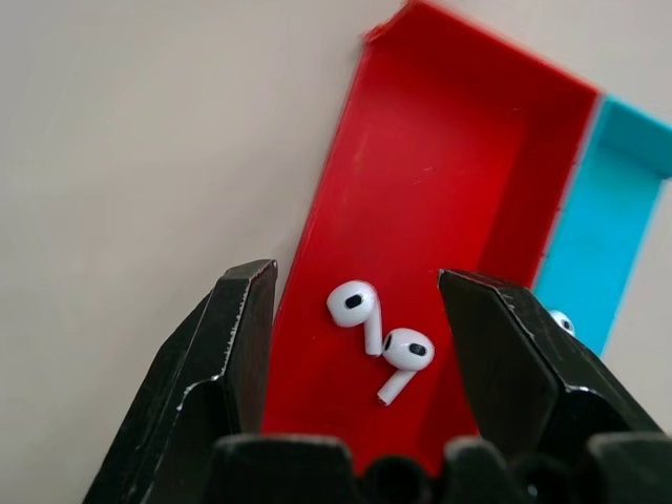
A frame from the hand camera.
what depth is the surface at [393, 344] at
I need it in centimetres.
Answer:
~16.3 cm.
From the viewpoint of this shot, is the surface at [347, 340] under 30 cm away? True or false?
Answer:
True.
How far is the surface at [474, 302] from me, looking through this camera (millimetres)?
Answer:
~84 mm.
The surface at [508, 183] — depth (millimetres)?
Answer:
~180 mm.
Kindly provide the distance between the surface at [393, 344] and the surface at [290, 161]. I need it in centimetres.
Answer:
~8.1 cm.
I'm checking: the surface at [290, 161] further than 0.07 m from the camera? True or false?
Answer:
True.
